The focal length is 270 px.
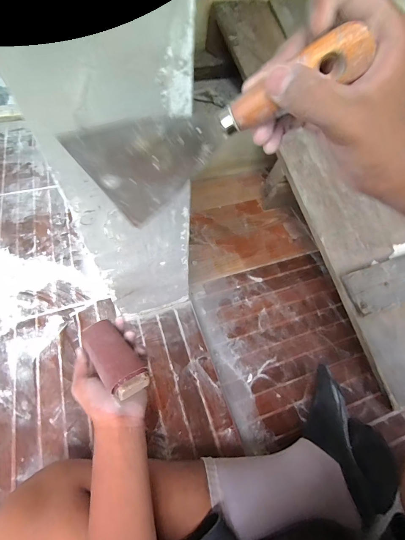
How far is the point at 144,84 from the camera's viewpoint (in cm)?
23.2

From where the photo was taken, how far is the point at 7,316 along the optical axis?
0.566 meters

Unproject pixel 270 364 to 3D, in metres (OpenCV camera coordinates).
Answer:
(0.147, 0.202, 0.585)

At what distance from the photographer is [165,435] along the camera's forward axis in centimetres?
47.1

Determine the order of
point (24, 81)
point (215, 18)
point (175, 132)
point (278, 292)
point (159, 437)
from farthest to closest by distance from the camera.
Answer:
point (215, 18) → point (278, 292) → point (159, 437) → point (24, 81) → point (175, 132)

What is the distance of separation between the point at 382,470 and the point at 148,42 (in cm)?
68.0

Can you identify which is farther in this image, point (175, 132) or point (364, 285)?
point (364, 285)

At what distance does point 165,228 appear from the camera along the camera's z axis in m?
0.393

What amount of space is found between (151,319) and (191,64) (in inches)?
18.23

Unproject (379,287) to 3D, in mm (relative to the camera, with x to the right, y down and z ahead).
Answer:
(383, 39, 587)

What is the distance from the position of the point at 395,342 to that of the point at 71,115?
2.246 feet

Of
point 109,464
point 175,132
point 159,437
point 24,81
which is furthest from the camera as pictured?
point 159,437

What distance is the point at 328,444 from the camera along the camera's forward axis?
463 millimetres

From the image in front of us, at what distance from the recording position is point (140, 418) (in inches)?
13.28

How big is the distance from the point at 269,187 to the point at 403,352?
1.636ft

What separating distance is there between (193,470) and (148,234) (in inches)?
13.49

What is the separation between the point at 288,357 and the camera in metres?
0.595

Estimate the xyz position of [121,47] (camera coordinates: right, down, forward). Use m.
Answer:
(-0.062, -0.170, 0.207)

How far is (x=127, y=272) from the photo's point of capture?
1.465 ft

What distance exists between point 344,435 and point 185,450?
0.890 feet

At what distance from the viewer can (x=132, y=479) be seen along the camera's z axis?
0.982 feet

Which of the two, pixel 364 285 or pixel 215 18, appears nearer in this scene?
pixel 364 285

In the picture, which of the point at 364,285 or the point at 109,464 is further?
the point at 364,285
